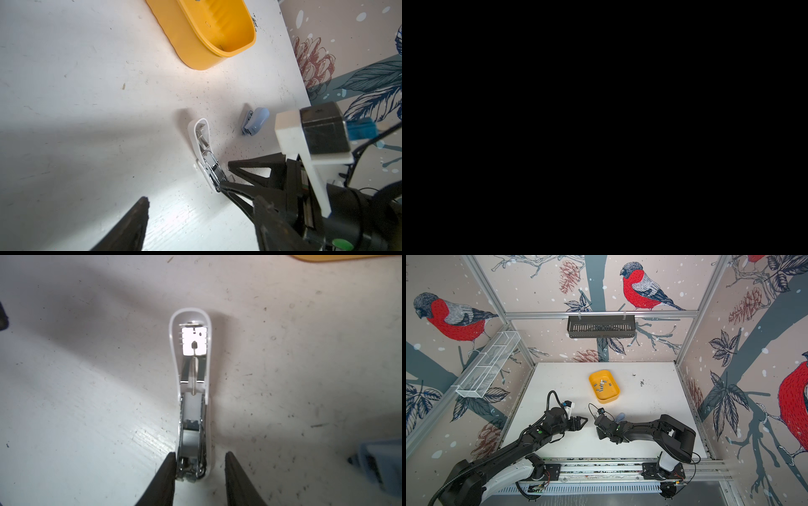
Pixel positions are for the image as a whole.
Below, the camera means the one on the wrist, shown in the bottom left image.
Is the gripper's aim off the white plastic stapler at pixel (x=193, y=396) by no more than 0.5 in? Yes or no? No.
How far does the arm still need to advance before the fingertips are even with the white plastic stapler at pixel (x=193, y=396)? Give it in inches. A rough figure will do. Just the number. 1
